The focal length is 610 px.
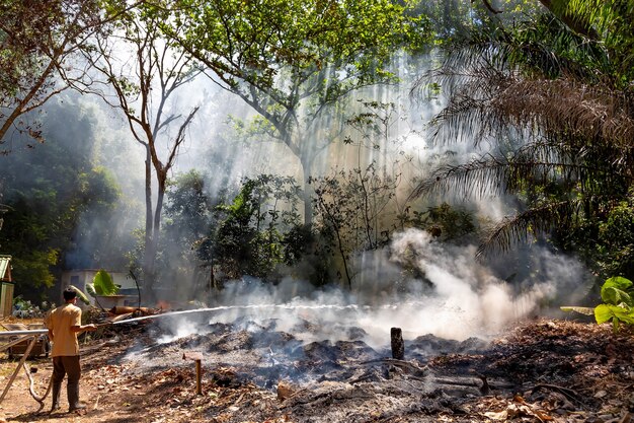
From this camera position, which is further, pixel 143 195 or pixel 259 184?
pixel 143 195

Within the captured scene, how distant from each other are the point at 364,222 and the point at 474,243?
4517mm

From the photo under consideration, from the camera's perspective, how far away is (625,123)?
8.20 metres

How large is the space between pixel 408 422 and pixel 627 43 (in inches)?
250

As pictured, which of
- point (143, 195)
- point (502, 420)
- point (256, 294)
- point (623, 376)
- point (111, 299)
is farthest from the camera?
point (143, 195)

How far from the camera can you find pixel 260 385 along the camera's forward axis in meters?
8.43

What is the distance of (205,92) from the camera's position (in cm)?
4334

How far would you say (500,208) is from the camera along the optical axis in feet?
62.3

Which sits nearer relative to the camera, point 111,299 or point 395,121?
point 111,299

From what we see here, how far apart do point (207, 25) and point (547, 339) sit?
12494 mm

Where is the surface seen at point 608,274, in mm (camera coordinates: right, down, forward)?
(6671, 1439, 13969)

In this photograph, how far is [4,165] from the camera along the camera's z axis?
30.5 m

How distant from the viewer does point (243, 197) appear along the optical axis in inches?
893

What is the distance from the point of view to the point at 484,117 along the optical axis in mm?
9906

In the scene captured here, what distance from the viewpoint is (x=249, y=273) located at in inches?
850

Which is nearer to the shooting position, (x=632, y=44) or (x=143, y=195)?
(x=632, y=44)

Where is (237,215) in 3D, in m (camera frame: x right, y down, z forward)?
(-2.90, 0.15, 22.27)

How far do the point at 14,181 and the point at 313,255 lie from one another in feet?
57.5

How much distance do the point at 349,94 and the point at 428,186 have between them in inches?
658

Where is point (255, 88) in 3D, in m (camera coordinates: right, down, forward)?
(-2.51, -5.02, 25.00)

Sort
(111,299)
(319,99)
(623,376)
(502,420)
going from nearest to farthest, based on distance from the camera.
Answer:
(502,420), (623,376), (111,299), (319,99)

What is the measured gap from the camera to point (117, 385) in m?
9.95

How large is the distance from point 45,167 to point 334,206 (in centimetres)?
1800
